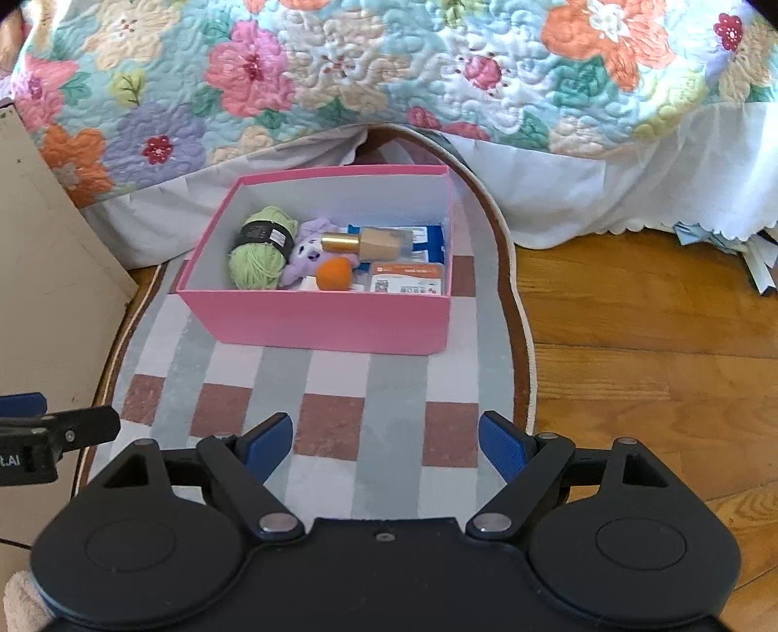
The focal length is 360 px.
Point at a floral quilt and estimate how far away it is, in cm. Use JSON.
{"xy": [133, 95], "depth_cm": 32.0}
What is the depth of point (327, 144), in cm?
47.4
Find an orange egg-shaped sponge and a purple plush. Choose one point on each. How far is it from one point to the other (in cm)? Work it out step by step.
Orange egg-shaped sponge: pixel (333, 275), depth ≈ 39.8 cm
Purple plush: pixel (306, 257), depth ≈ 43.7 cm
Gap in the image plane ≈ 5.0 cm
Depth gap = 43.7 − 39.8 = 3.9 cm
Straight-line distance = √(gap in the image plane² + depth gap²) = √(5.0² + 3.9²) = 6.3 cm
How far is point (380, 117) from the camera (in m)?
0.404
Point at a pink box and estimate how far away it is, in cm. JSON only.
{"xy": [365, 194], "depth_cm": 44.6}
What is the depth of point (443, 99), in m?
0.334
